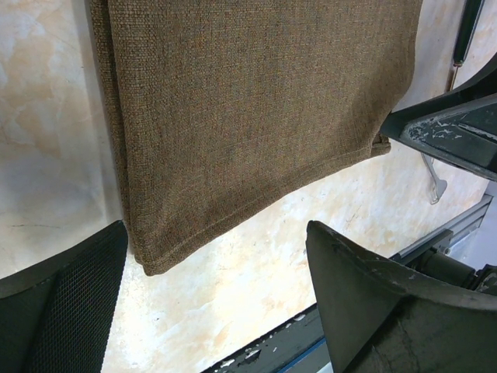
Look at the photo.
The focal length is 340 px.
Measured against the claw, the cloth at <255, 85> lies right.
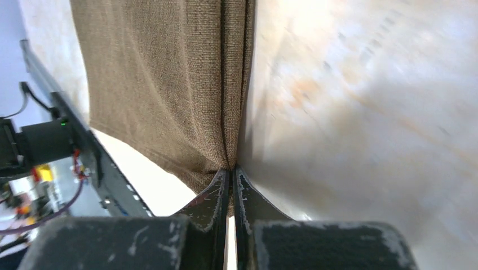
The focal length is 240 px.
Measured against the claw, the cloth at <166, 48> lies left.
